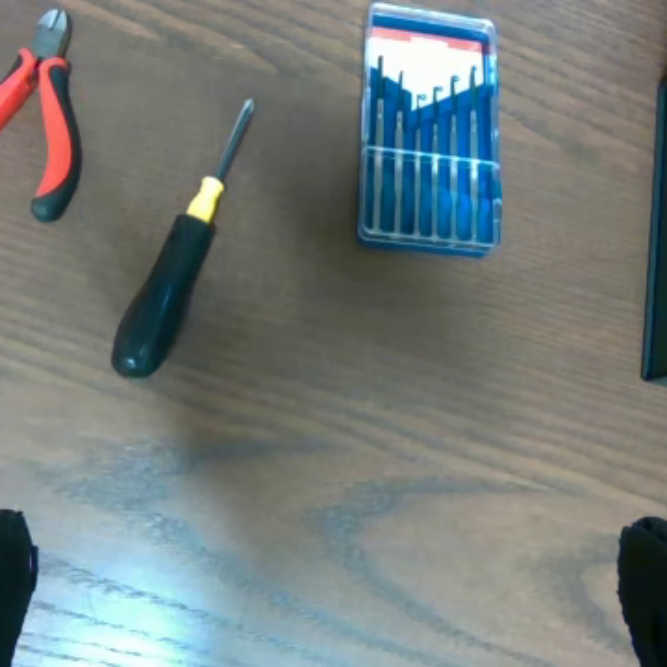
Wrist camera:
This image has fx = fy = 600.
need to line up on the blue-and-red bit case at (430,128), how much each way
right: 5.2 centimeters / up: 3.1 centimeters
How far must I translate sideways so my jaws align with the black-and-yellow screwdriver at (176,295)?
left: 6.7 centimeters
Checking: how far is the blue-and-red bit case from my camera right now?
30.9 centimeters
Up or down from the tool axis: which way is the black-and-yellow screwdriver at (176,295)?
down
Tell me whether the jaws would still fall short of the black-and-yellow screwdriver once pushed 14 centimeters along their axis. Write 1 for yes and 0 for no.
1
